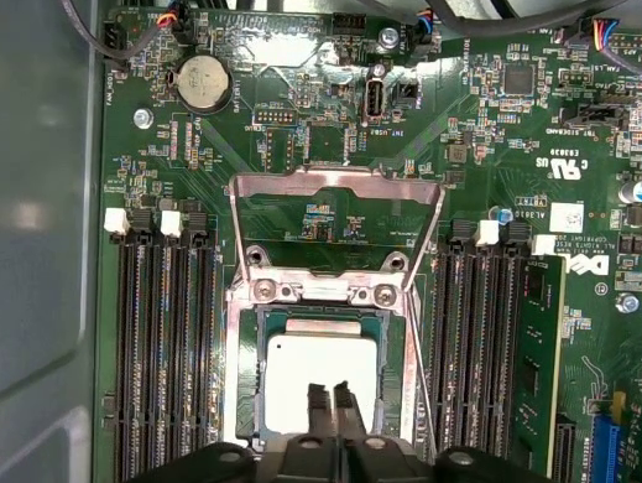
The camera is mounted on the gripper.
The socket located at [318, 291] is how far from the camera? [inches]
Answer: 7.5 inches
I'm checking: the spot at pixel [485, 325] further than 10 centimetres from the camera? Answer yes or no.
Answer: yes
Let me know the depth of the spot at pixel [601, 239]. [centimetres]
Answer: 19.9 centimetres
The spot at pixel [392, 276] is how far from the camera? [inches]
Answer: 7.3 inches
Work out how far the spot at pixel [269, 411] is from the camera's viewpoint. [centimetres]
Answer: 19.0 centimetres
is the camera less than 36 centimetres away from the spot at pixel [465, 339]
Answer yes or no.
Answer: yes
